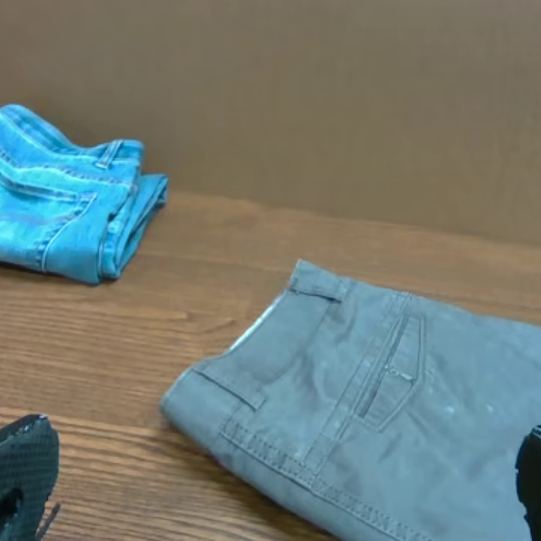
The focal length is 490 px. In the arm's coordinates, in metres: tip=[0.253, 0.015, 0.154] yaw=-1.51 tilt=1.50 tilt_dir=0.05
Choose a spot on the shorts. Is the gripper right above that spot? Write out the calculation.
Shorts: at (456, 406)
Spot straight below the gripper: below the picture
Offset right in the picture ≈ 0.139 m
Offset up in the picture ≈ 0.181 m
Picture right, in the arm's axes = (cos(yaw), sin(yaw)) = (cos(-1.51), sin(-1.51)) = (0.061, -0.998)
Picture up, in the arm's axes = (-sin(yaw), cos(yaw)) = (0.998, 0.061)
Move = offset right × picture right + offset up × picture up = 0.139 × (0.061, -0.998) + 0.181 × (0.998, 0.061) = (0.189, -0.128) m
Goal = tip + move = (0.253, 0.015) + (0.189, -0.128) = (0.442, -0.113) m
Length of the move = √(0.189² + (-0.128)²) = 0.228 m
Lined up (within 0.02 m)? 0.228 ≥ 0.02, so no
